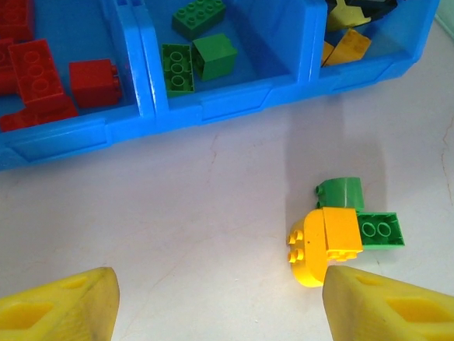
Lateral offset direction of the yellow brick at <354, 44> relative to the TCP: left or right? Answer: Right
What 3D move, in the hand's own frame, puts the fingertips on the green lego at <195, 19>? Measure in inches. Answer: Left 1.1 inches; up 3.0 inches; forward 12.6 inches
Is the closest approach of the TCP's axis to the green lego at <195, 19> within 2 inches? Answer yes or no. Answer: No
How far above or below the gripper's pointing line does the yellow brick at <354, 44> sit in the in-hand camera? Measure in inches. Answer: Up 1.9 inches
